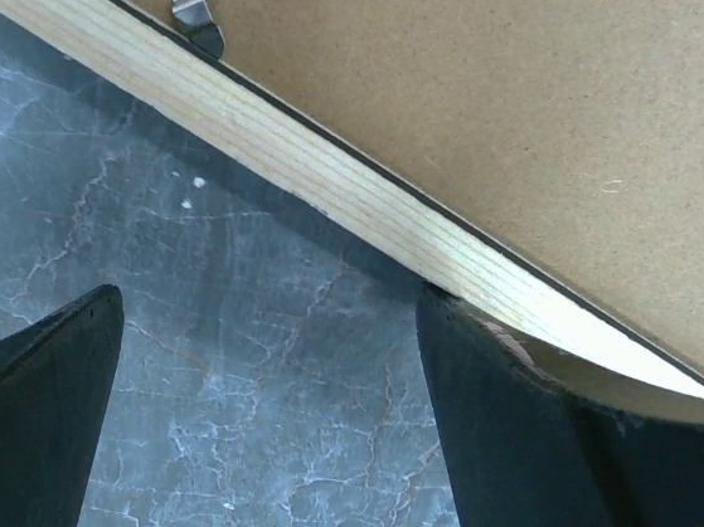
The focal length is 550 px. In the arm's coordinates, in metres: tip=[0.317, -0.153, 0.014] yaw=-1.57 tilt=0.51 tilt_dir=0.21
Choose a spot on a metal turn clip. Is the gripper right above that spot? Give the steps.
Metal turn clip: at (188, 3)
Spot straight below the gripper: (269, 286)
Offset right in the picture ≈ -0.016 m
Offset up in the picture ≈ 0.075 m
Picture right, in the arm's axes = (cos(yaw), sin(yaw)) = (cos(-1.57), sin(-1.57)) = (0.001, -1.000)
Picture up, in the arm's axes = (-sin(yaw), cos(yaw)) = (1.000, 0.001)
Move = offset right * picture right + offset up * picture up = -0.016 * (0.001, -1.000) + 0.075 * (1.000, 0.001) = (0.075, 0.016) m
New position = tip + move = (0.317, -0.153) + (0.075, 0.016) = (0.392, -0.137) m
Distance to move = sqrt(0.075^2 + 0.016^2) = 0.077 m
Lined up (within 0.02 m)? 0.077 >= 0.02, so no
